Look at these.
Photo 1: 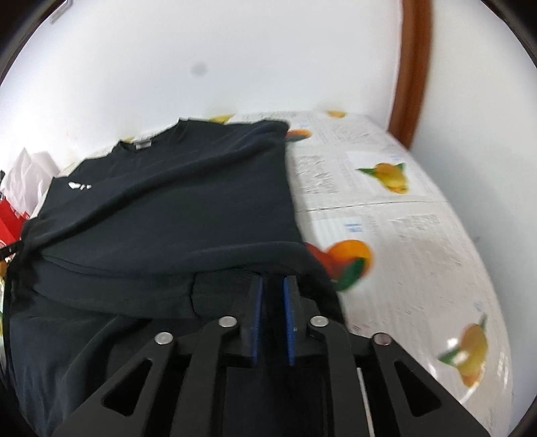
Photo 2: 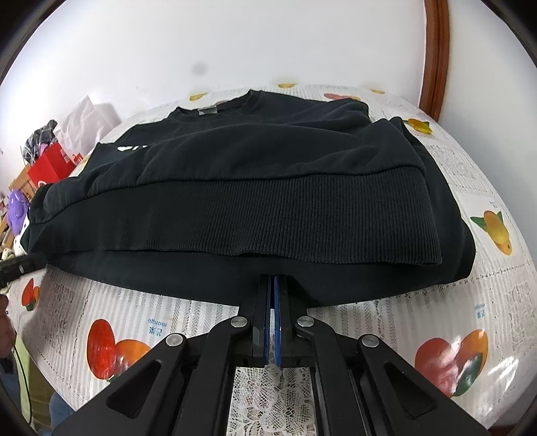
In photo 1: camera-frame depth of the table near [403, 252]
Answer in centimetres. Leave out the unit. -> 18.0
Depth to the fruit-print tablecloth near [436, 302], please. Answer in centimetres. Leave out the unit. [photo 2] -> 10.7
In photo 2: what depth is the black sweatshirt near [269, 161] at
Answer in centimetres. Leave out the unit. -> 12.6
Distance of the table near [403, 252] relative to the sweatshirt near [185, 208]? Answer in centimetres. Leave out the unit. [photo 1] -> 22.6
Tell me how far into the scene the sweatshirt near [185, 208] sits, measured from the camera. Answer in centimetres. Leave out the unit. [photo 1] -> 19.5
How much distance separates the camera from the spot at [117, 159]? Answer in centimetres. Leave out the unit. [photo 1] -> 29.3
